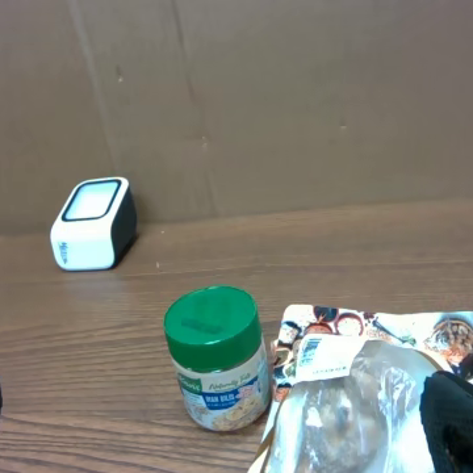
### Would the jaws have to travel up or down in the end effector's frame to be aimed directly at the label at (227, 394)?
down

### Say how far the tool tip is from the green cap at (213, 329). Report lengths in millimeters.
184 mm

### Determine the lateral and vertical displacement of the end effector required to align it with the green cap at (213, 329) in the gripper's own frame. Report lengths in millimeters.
left by 5 mm, then down by 99 mm

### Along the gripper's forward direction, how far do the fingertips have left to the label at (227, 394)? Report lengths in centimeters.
14 cm

